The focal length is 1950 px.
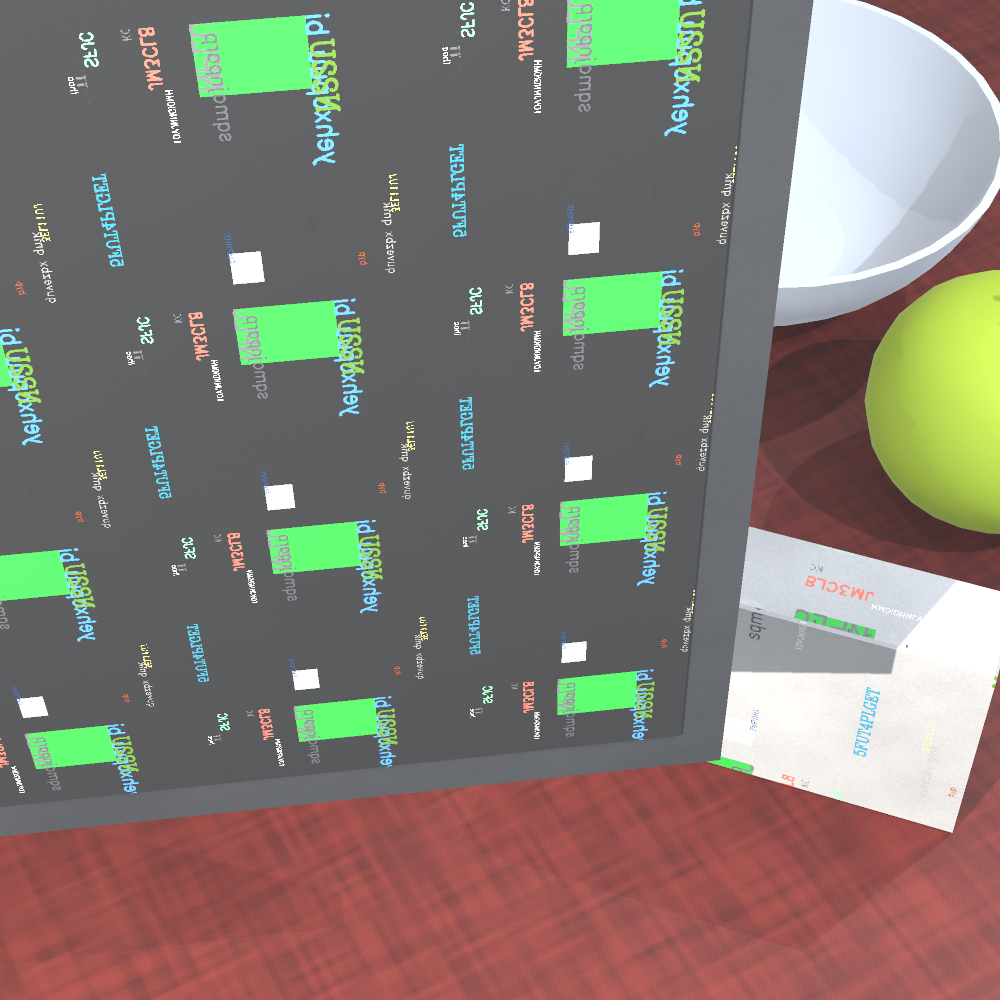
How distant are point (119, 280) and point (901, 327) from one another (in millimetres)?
326

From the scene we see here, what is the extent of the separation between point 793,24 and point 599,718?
161 millimetres

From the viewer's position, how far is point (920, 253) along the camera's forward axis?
1.965ft

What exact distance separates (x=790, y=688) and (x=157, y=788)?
0.593 ft

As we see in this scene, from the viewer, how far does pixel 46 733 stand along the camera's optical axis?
37.1 centimetres

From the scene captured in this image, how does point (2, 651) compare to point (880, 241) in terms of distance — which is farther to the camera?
point (880, 241)

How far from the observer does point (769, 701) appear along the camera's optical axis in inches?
19.92

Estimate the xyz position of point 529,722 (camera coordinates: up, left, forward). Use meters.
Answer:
(-0.044, -0.006, 0.387)

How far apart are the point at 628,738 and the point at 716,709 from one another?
19mm

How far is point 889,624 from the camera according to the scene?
47.8cm

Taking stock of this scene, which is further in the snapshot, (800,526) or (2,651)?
(800,526)

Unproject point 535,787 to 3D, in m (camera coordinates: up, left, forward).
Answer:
(-0.078, -0.010, 0.531)

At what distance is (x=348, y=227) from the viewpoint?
0.948ft

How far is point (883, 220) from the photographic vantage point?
0.677 metres

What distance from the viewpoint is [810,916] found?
0.503 meters

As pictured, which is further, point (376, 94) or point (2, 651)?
point (2, 651)

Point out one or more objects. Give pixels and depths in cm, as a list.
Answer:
- box [859,678]: 48.7 cm

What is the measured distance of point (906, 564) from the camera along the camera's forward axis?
58.3 centimetres
